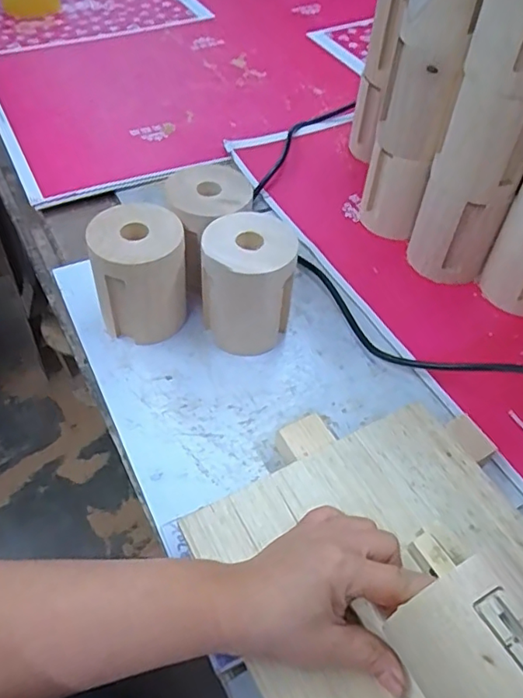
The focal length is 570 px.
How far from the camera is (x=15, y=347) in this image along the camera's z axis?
138.5 centimetres

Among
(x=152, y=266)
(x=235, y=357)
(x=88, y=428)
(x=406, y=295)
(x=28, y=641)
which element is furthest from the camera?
(x=88, y=428)

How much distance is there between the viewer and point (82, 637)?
0.276 meters

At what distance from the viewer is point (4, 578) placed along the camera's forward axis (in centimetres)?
28.5

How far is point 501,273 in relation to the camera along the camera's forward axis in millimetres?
554

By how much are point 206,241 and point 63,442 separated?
2.972 ft

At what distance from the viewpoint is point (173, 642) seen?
29.4 cm

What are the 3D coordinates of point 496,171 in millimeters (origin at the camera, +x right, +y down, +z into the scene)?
(206, -155, 496)

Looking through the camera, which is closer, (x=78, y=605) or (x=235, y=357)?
(x=78, y=605)

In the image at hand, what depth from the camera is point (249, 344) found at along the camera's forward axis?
1.699 ft

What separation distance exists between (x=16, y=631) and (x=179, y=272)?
30.2 cm

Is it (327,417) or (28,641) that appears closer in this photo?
(28,641)

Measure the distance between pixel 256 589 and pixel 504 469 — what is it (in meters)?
0.248

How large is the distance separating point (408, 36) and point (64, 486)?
1.020m

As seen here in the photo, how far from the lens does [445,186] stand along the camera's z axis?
52.5 centimetres

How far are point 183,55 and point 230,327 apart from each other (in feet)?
2.156

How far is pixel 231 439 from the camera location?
0.459 m

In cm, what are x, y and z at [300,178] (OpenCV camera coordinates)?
(4.8, -21.1, 69.5)

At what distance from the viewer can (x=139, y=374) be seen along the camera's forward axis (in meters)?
0.497

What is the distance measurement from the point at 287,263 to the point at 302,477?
0.167 meters

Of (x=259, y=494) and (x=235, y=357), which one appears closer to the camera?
(x=259, y=494)

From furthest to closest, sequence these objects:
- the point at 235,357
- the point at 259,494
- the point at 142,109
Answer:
the point at 142,109
the point at 235,357
the point at 259,494

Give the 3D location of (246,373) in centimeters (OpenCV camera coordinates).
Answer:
(-1.3, 2.1, 50.2)
